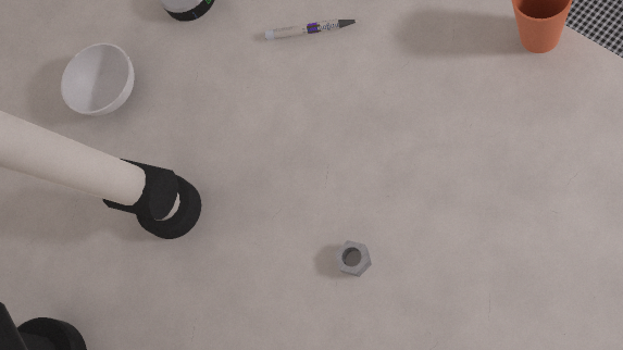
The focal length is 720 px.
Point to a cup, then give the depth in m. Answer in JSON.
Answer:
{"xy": [541, 2], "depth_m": 0.909}

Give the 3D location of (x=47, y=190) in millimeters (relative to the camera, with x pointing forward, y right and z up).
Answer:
(1067, -391, -23)

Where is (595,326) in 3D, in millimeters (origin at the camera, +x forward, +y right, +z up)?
(810, 320, -171)

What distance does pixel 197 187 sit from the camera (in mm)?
1002

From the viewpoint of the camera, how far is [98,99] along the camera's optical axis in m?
1.09

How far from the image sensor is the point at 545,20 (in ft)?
2.74

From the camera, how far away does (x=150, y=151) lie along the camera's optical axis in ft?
3.42

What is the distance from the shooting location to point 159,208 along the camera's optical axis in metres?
0.90

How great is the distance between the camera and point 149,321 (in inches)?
37.67

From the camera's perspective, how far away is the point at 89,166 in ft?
2.52

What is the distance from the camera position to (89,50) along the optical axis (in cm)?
108.0

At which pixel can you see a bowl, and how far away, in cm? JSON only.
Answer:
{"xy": [98, 79], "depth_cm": 110.3}

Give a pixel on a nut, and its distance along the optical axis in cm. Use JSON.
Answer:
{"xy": [348, 249], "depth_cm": 90.1}
